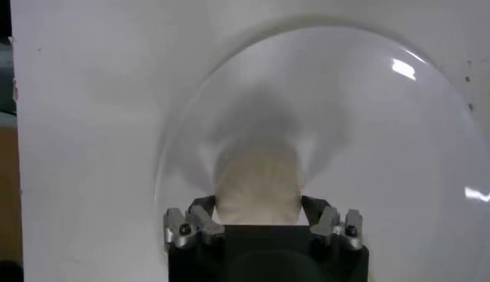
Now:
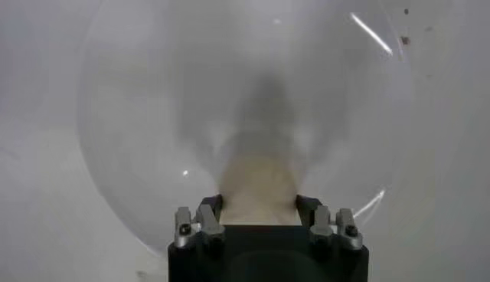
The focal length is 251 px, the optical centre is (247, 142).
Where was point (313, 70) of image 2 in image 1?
[385, 154]
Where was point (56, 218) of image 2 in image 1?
out of view
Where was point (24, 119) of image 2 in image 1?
[101, 232]
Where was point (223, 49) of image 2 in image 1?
[293, 143]
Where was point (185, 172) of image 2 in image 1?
hidden
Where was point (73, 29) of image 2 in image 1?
[144, 138]
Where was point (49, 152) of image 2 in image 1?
[126, 261]
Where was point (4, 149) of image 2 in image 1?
[83, 264]
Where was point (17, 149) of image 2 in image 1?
[96, 262]
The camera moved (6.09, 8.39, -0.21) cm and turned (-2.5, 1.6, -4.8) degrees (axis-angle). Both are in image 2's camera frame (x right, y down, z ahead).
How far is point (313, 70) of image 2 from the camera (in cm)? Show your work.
In image 1: (385, 154)
Lens distortion: small
Without the rotation = (385, 154) rotated by (2.5, -1.6, 4.8) degrees = (375, 154)
Parallax in y = 154 - 70 = 84 px
Pixels from centre = 154 - 142 = 12 px
Depth = (focal length · move down - pixels from centre · move ahead) / parallax = (251 · 8.39 - 12 · (-0.21)) / 84 = (2105.89 - (-2.52)) / 84 = 2108.41 / 84 = 25.1 cm
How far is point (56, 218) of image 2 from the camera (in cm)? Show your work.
In image 1: out of view, so can't triangulate
Estimated depth ≈ 24.7 cm
